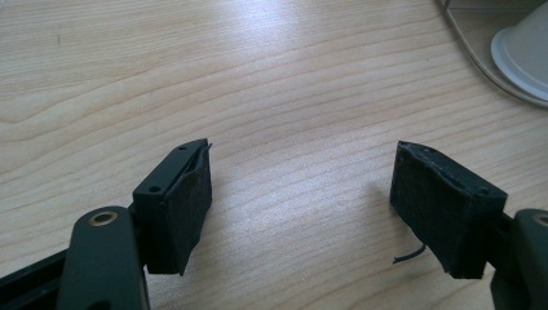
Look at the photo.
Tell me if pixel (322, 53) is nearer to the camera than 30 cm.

Yes

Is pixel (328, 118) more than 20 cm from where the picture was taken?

No

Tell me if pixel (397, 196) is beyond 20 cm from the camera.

No

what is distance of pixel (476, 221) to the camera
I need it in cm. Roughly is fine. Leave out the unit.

6

